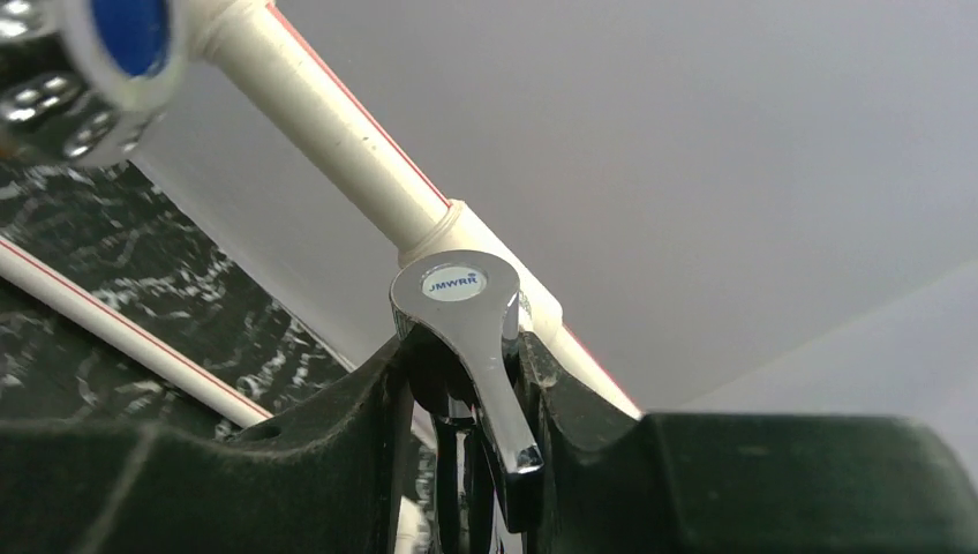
sideways move to the silvery chrome faucet seen at (x=439, y=306) (cm; count left as positive) ... 0.4
fingertips → the shared white plastic pipe seen at (x=246, y=37) (cm) ... 10.7
